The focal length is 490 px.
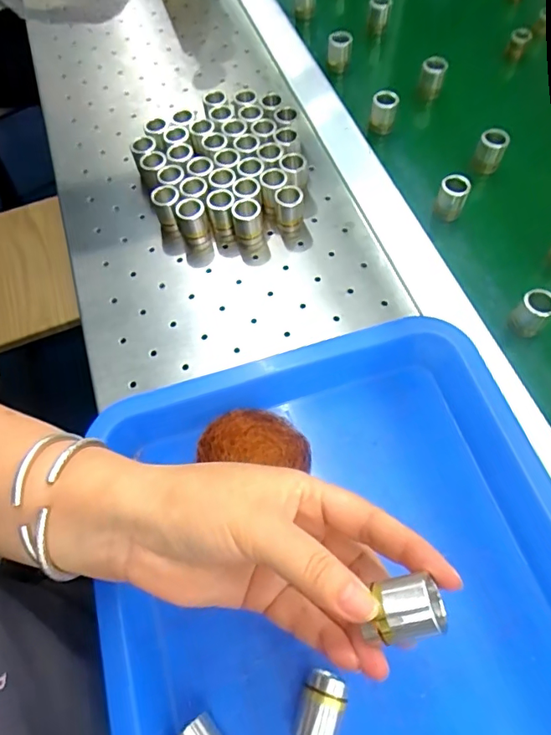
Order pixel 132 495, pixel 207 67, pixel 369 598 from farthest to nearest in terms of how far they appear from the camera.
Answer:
1. pixel 207 67
2. pixel 132 495
3. pixel 369 598

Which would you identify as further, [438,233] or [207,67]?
[207,67]

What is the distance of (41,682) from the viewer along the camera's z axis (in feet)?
0.764

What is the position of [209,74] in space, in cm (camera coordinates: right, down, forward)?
(-7.0, -31.1, 52.1)

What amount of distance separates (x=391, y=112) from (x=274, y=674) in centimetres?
44.8

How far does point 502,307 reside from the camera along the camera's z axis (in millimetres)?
375

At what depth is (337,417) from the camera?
0.331 metres

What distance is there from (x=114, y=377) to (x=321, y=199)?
227mm

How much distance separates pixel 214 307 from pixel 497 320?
216 mm

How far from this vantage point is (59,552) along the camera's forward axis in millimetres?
222

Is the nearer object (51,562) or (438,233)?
(51,562)

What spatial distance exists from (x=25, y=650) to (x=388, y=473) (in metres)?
0.219

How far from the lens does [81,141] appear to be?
18.57 inches

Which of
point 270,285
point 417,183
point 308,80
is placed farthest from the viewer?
point 308,80

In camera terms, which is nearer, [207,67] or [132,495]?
[132,495]

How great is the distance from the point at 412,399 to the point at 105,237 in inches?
11.38

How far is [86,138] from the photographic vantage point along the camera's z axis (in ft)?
1.542

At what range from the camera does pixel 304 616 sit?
0.215 meters

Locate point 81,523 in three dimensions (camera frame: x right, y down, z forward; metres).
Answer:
(-0.085, 0.069, 0.215)

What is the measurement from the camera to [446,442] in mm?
323

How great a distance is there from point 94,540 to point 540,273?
0.377 metres

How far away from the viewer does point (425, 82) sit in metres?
0.467

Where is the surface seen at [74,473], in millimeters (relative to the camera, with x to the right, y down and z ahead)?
(-92, 49, 225)
